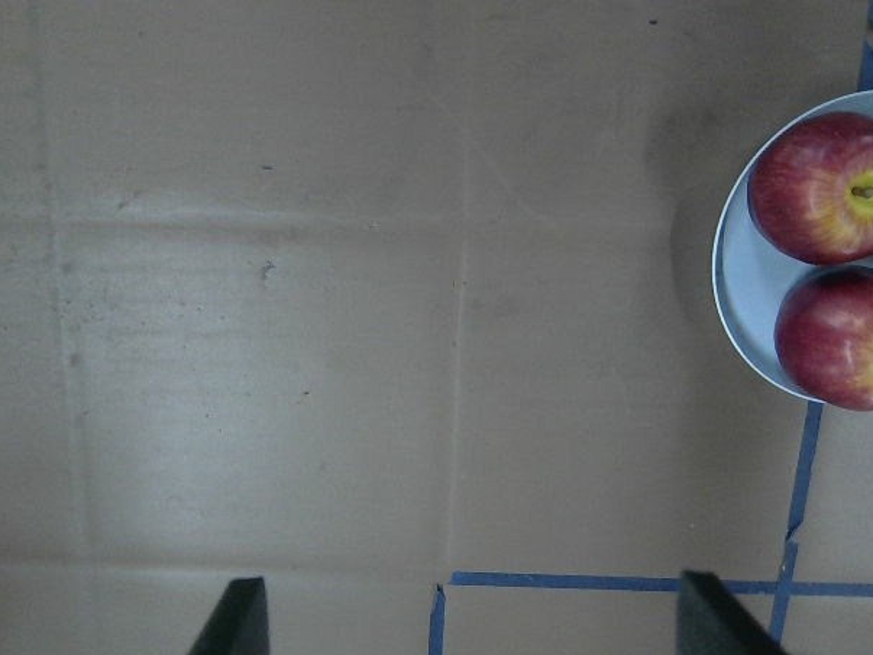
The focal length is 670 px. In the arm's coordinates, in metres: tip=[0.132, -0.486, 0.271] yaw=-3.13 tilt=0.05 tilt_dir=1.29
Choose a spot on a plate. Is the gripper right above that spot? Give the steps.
Plate: pixel (752, 274)
Spot straight below the gripper: (443, 372)
Gap right in the picture ~ 0.189 m
Gap up in the picture ~ 0.058 m
Picture right, in the arm's axes = (cos(yaw), sin(yaw)) = (cos(-3.13), sin(-3.13)) = (-1.000, -0.012)
Picture up, in the arm's axes = (-sin(yaw), cos(yaw)) = (0.012, -1.000)
Move = gap right * picture right + gap up * picture up = 0.189 * (-1.000, -0.012) + 0.058 * (0.012, -1.000) = (-0.188, -0.060) m
New position = tip + move = (0.132, -0.486) + (-0.188, -0.060) = (-0.056, -0.546) m
Distance to move = sqrt((-0.188)**2 + (-0.060)**2) = 0.197 m
Lined up (within 0.02 m)? 0.197 >= 0.02, so no
